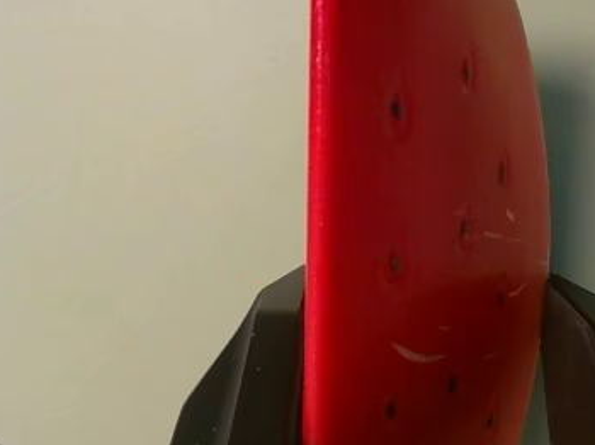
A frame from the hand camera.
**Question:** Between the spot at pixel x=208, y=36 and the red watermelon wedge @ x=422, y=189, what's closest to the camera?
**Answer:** red watermelon wedge @ x=422, y=189

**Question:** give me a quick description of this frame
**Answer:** A close-up of a shiny red object with dark seed-like spots, probably a toy watermelon wedge, between black gripper fingers in front of a plain pale background.

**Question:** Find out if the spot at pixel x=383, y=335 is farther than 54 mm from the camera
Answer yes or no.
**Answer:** Yes

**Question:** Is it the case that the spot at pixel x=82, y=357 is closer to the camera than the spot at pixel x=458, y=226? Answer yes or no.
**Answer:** No

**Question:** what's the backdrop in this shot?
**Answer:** a plain, pale cream surface

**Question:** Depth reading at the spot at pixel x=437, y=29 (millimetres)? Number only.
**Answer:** 83

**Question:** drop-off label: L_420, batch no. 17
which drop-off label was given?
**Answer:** L_420

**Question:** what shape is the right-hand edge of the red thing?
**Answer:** curved, bulging outward

